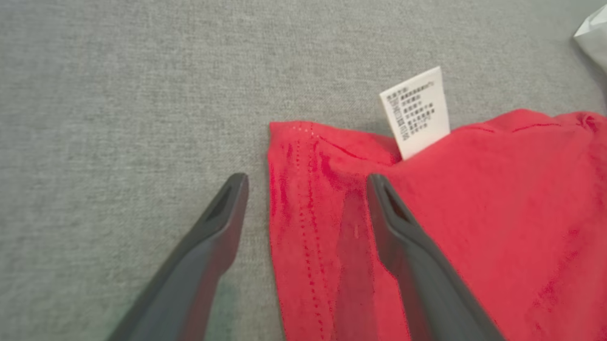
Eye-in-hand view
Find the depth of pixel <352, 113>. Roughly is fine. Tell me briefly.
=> Somewhere near 14 centimeters.
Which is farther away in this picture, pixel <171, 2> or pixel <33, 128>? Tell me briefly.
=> The farther one is pixel <171, 2>.
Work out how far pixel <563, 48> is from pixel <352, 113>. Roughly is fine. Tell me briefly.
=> Approximately 21 centimeters.
